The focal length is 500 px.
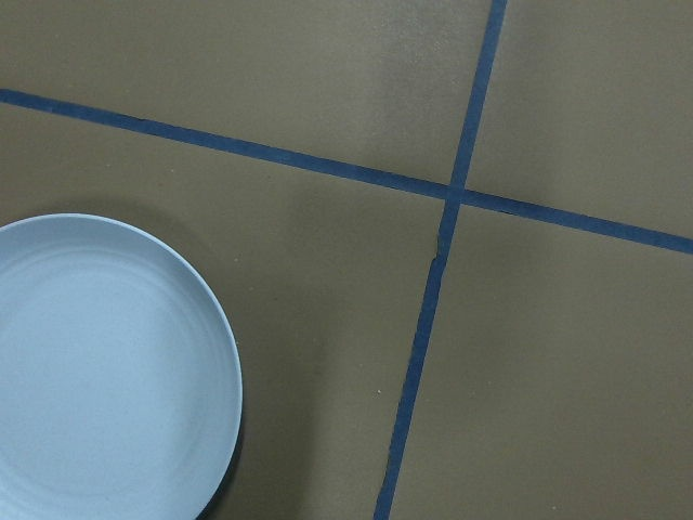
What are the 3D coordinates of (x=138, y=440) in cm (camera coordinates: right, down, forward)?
(-14.0, 12.2, 33.5)

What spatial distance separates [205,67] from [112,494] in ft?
0.970

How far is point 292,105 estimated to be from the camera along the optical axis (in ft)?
1.128

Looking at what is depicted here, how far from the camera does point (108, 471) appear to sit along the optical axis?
33.4 centimetres

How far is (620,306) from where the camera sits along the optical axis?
0.332 m

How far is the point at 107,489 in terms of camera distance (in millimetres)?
333

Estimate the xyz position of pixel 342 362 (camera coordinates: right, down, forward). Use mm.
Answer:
(-3, 70, 337)

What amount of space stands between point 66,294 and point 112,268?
1.42 inches

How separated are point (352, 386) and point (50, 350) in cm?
20.5

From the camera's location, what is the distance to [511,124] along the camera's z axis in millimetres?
338

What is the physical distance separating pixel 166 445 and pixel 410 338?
17.8 cm

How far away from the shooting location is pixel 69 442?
0.335 metres

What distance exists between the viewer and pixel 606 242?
33.3cm

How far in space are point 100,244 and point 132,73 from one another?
12.2cm

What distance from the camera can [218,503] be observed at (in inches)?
13.31

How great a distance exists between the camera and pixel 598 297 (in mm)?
332

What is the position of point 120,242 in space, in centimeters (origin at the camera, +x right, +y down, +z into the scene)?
(-14.9, -1.1, 32.8)

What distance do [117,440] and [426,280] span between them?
23.3cm
